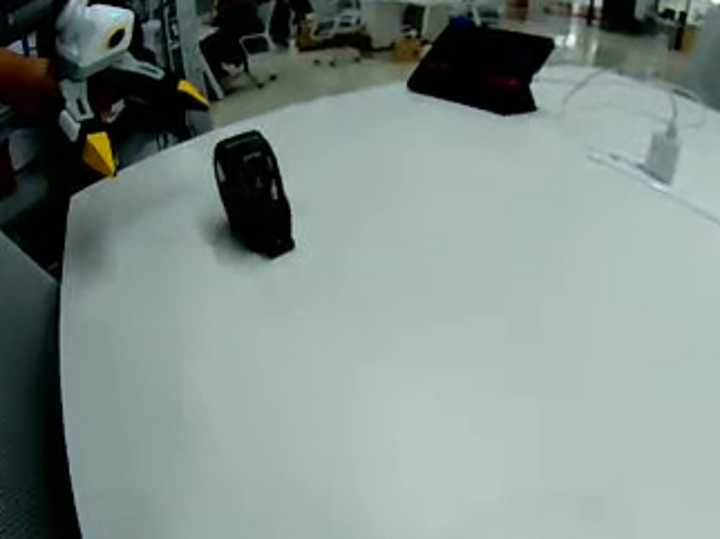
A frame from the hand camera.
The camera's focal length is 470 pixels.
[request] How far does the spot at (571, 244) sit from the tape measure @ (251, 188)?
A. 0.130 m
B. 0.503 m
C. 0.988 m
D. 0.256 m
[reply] D
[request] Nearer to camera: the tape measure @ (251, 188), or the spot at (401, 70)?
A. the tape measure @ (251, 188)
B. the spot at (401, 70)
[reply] A
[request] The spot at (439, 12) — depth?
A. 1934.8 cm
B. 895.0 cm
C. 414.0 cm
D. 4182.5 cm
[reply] C
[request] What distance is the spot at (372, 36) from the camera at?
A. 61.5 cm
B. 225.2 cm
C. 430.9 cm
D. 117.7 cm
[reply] C
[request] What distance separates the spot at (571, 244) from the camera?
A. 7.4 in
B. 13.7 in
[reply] B
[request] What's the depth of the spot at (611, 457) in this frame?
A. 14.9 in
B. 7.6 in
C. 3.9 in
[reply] B
